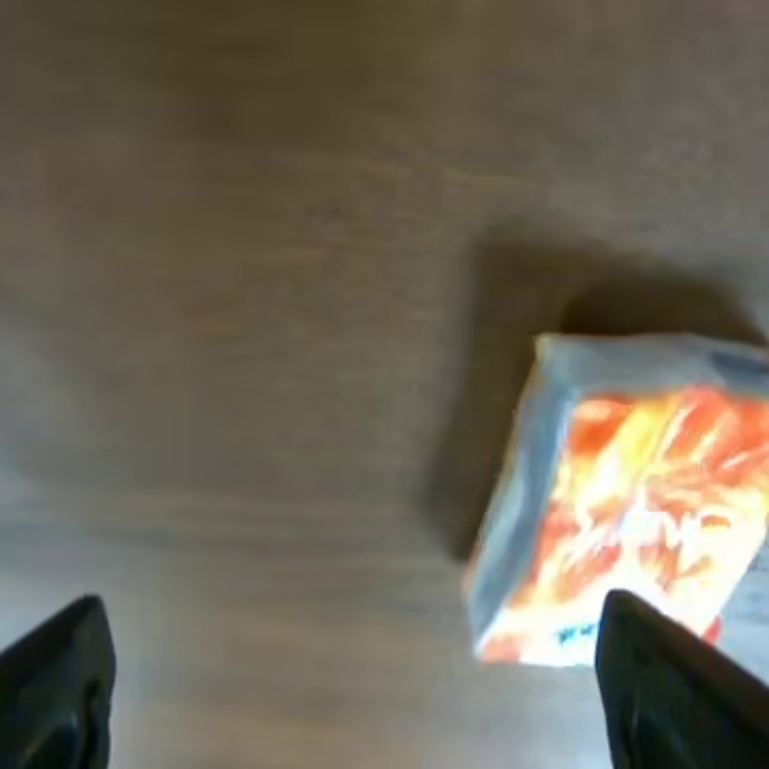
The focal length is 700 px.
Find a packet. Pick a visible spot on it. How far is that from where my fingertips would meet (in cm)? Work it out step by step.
Where the fingertips would meet: at (354, 630), depth ≈ 9.5 cm
Packet: at (665, 418), depth ≈ 12.5 cm
Forward = object depth − fingertip depth = 12.5 − 9.5 = 3.0 cm
Right of the fingertips ≈ 5.6 cm
Down from the fingertips ≈ -2.8 cm
Distance = √(forward² + right² + down²) = √(3.0² + 5.6² + (-2.8)²) = 6.9 cm
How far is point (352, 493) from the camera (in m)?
0.169
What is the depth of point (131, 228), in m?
0.140
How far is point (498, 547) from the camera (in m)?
0.151
